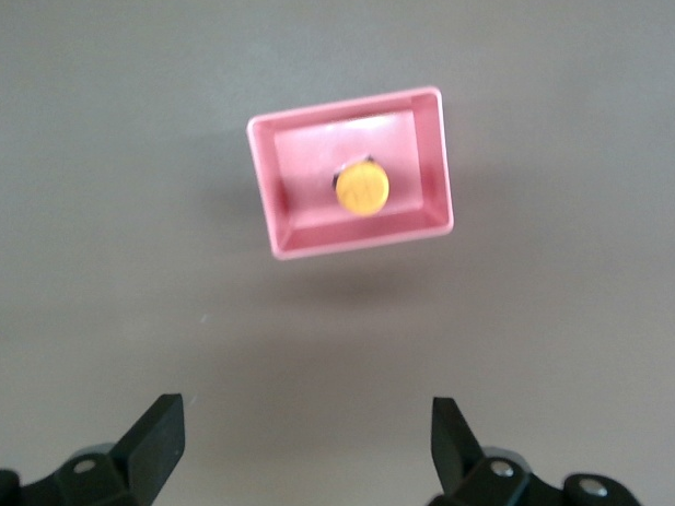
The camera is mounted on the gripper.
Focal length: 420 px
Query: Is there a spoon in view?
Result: No, there isn't.
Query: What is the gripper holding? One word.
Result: Nothing
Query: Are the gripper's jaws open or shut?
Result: They're open.
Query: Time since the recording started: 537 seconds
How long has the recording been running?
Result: The recording has been running for 537 seconds.
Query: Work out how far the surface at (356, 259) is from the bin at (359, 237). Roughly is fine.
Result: Approximately 65 millimeters
